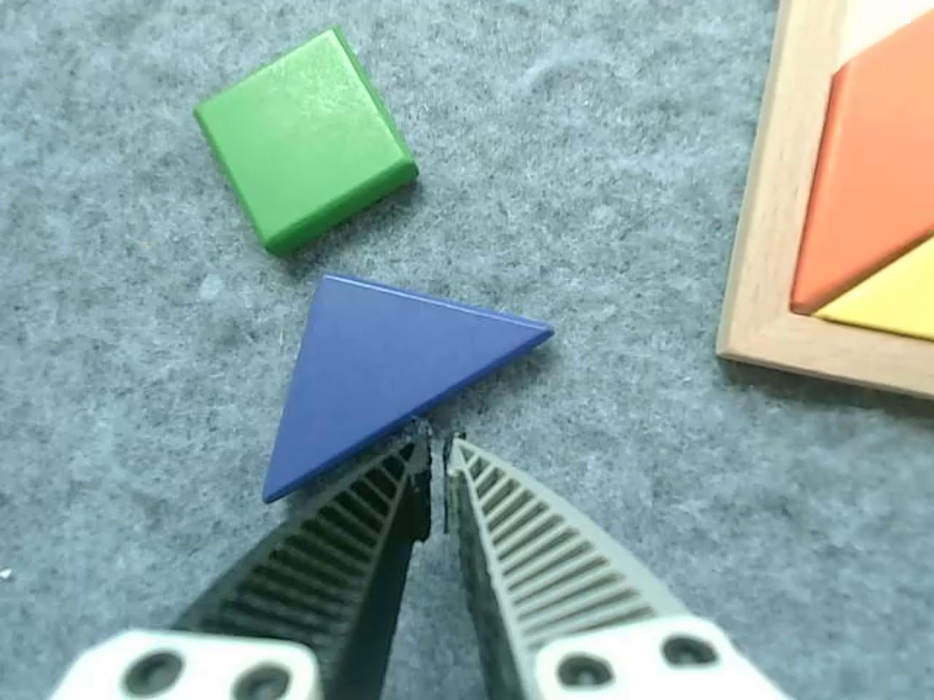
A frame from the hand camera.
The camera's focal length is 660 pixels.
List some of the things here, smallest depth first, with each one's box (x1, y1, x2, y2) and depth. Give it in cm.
1. yellow puzzle piece: [814, 238, 934, 341], 12.0 cm
2. wooden puzzle tray: [718, 0, 934, 398], 12.2 cm
3. orange puzzle piece: [791, 12, 934, 314], 12.2 cm
4. blue triangle block: [263, 276, 553, 503], 12.8 cm
5. green square block: [194, 28, 417, 254], 13.4 cm

